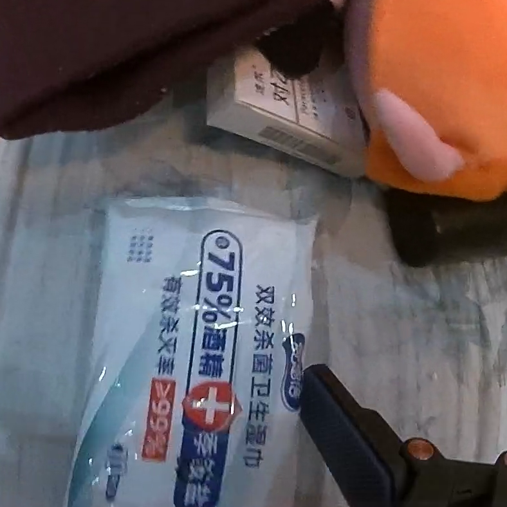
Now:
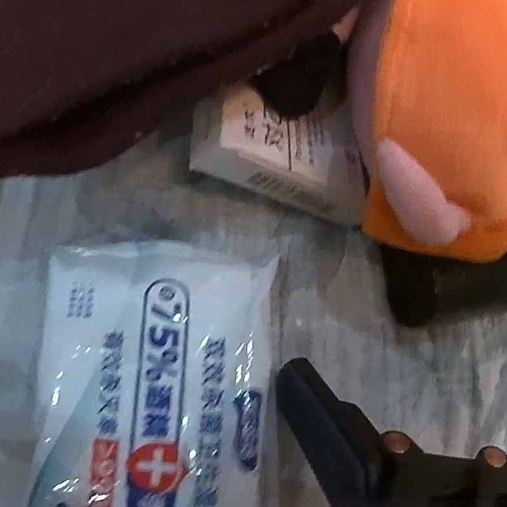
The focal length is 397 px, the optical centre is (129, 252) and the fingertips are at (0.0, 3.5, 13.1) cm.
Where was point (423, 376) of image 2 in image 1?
[433, 315]
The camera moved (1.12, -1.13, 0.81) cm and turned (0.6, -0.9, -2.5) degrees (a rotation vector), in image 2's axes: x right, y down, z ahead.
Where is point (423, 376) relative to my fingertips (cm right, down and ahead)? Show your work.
In image 1: (433, 315)
Lens distortion: too large to triangulate
Depth: about 9.1 cm
Right of the camera: about 8.9 cm
Down from the camera: about 3.8 cm
Offset = (right, down, depth) - fingertips = (8.9, 3.8, 9.1) - (0.0, 3.5, 13.1) = (8.9, 0.3, -4.0) cm
Between the fingers? no
